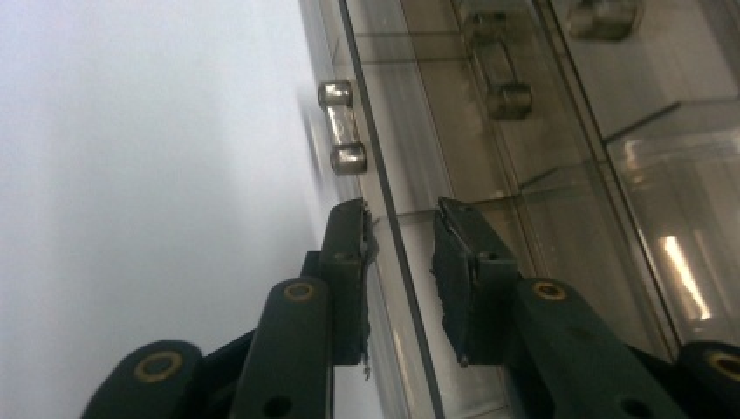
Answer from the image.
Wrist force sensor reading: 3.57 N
How far from the camera would you say pixel [105, 103] is? (in mm) 137 mm
What depth does the camera see the spot at [341, 126] at? (in mm) 139 mm
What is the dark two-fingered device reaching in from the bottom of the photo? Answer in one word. Gripper
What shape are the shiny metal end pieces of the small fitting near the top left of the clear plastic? They are shaped like short, rounded cylinders.
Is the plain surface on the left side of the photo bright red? No, it's whitish.
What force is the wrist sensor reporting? 3.57 N
How far into the scene is pixel [175, 144], counting from the camera? (in mm) 140 mm
